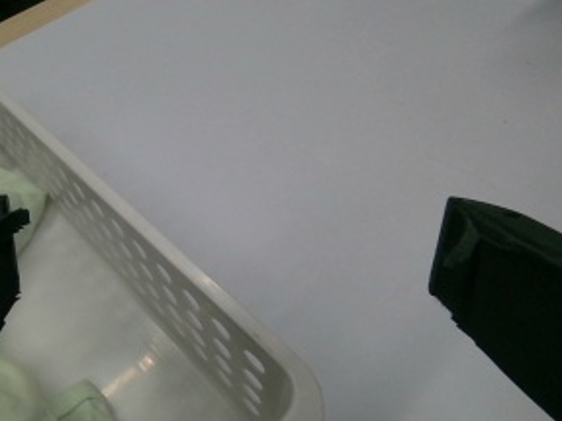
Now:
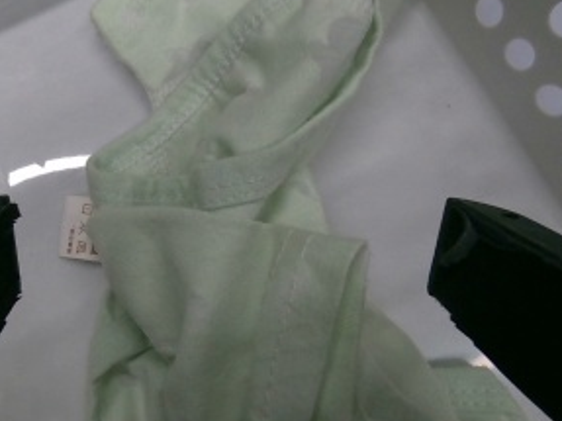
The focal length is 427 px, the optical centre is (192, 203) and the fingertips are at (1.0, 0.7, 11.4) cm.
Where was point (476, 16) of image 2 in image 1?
[88, 215]
